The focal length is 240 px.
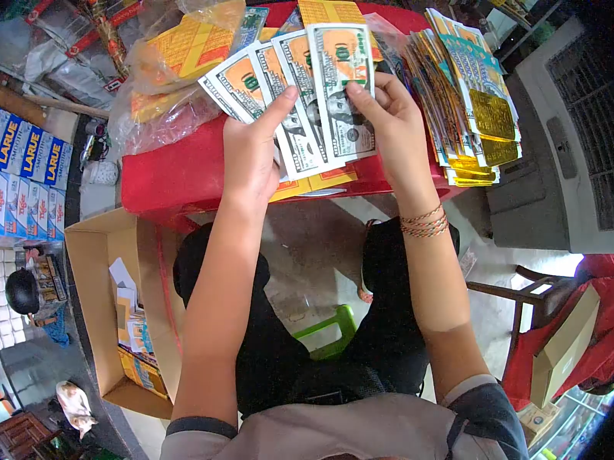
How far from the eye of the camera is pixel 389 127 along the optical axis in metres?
0.196

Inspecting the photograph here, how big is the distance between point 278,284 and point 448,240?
2.027 feet

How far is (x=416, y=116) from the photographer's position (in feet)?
0.657

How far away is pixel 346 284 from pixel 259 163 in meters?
0.646

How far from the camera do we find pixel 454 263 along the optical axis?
240 millimetres

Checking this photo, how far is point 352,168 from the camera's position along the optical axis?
29.5 centimetres

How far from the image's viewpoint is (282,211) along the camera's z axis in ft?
2.591

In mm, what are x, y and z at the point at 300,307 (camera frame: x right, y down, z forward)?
(-18, 262, 768)

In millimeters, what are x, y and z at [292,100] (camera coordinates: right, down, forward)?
(-12, -127, 207)

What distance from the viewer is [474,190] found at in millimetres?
783

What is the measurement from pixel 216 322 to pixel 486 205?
1.033 metres

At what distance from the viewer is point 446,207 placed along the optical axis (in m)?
0.806

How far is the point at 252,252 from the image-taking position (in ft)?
0.815

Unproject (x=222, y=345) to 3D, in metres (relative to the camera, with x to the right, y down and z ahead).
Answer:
(-0.096, 0.133, 0.238)

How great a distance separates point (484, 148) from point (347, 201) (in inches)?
21.48

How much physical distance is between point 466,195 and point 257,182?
91.2cm

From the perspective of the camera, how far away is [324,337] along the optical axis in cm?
76.2
